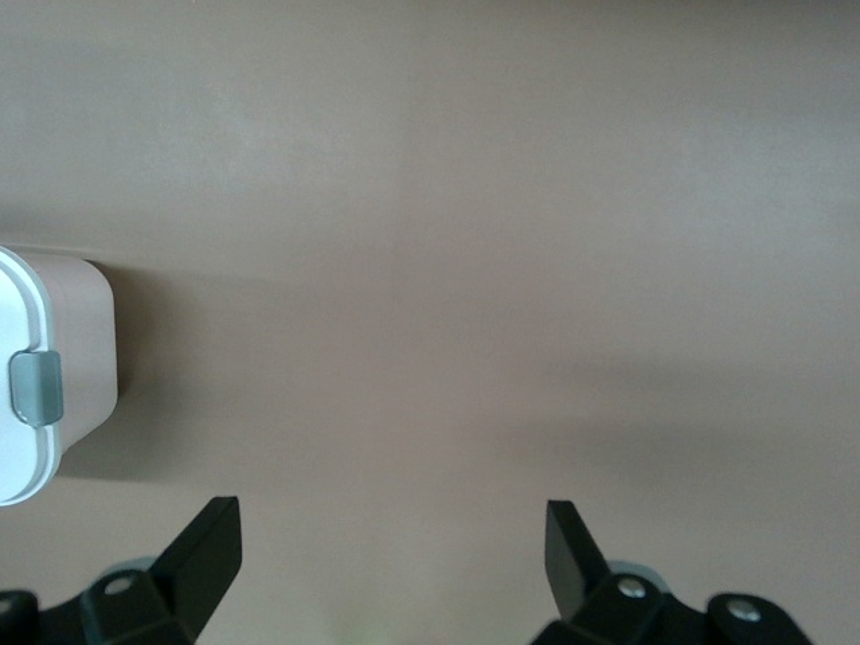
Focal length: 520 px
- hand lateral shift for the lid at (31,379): 32 cm to the left
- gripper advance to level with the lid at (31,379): 27 cm
